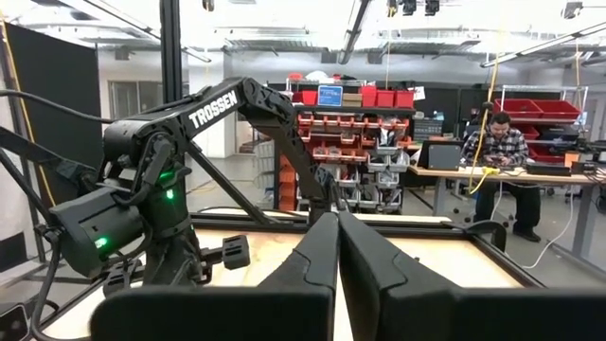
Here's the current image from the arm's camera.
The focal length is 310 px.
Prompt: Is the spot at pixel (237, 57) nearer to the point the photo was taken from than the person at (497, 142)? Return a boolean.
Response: False

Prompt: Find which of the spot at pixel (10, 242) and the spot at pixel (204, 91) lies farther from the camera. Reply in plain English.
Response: Between the spot at pixel (10, 242) and the spot at pixel (204, 91), the one lying at greater depth is the spot at pixel (10, 242).

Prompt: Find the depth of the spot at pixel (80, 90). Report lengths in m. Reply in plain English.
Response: The range from the camera to the spot at pixel (80, 90) is 2.64 m.

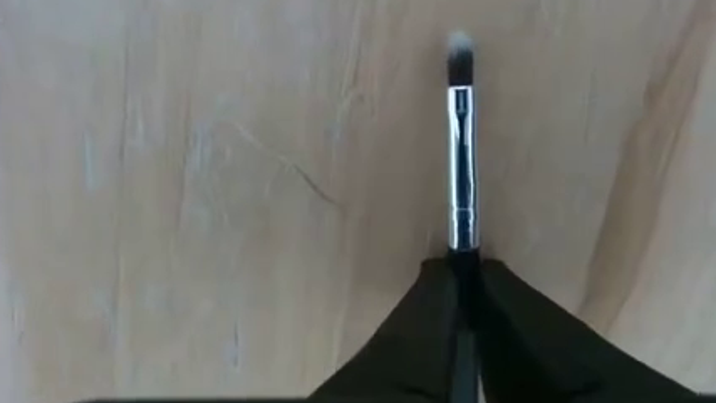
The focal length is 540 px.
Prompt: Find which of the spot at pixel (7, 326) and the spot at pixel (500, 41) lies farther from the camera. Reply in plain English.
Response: Between the spot at pixel (7, 326) and the spot at pixel (500, 41), the one lying at greater depth is the spot at pixel (7, 326).

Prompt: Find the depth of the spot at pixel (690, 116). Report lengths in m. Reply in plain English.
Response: The range from the camera to the spot at pixel (690, 116) is 0.07 m.

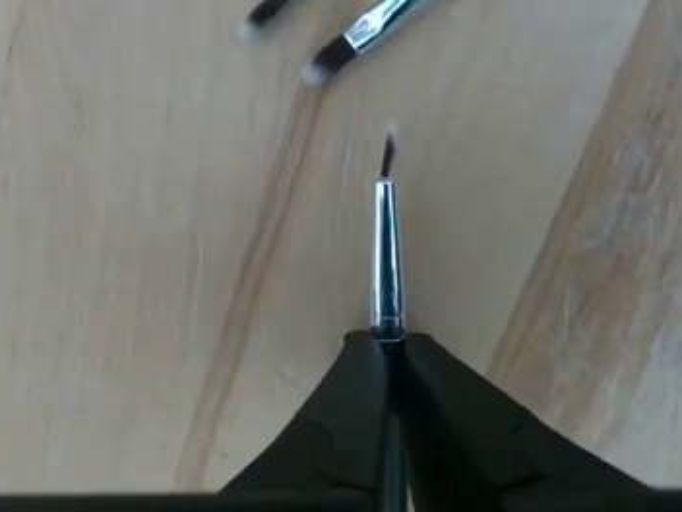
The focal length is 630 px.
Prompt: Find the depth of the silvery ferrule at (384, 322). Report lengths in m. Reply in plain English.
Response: The range from the camera to the silvery ferrule at (384, 322) is 0.11 m.

